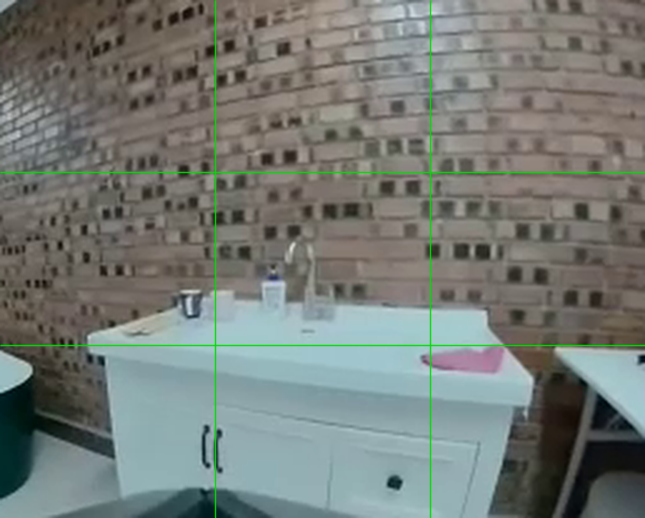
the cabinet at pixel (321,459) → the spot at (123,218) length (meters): 1.17
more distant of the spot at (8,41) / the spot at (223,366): spot at (8,41)
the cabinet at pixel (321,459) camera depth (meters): 0.77
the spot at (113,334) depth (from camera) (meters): 0.89
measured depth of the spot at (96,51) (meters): 1.34
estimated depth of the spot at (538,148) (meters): 1.08
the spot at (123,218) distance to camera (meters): 1.37
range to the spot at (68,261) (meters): 1.45
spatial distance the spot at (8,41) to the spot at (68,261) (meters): 1.35
